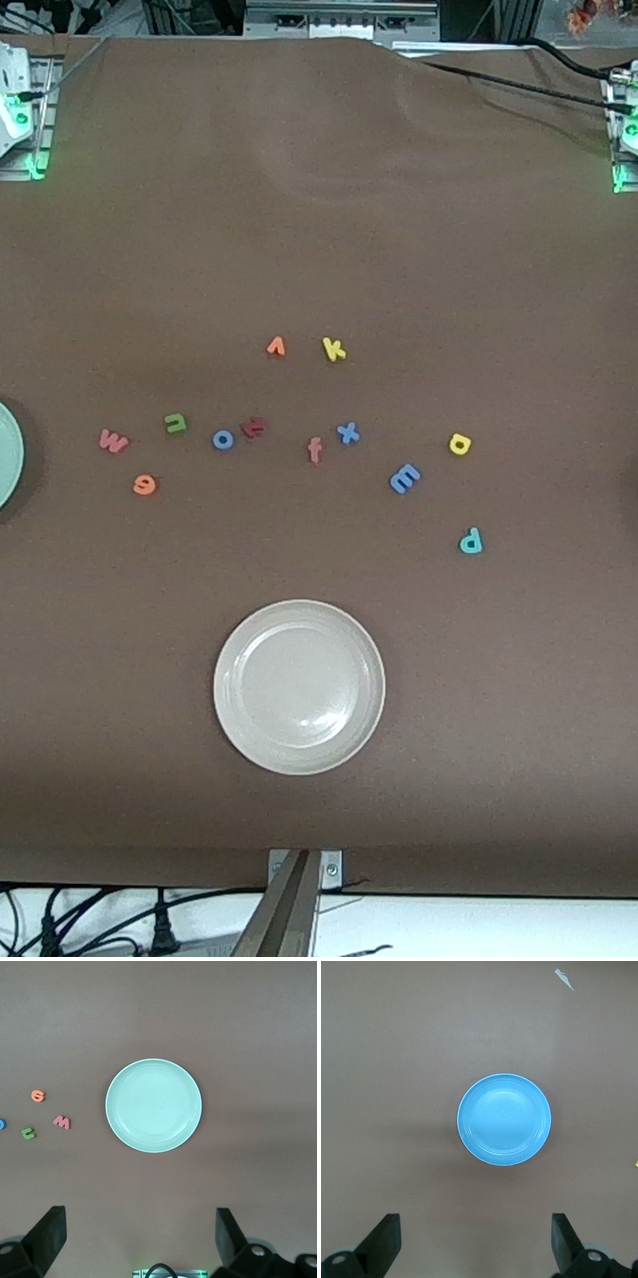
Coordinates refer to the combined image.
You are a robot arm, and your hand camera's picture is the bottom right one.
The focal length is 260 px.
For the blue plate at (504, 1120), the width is 20 cm.
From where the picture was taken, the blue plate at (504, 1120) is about 56 cm away.
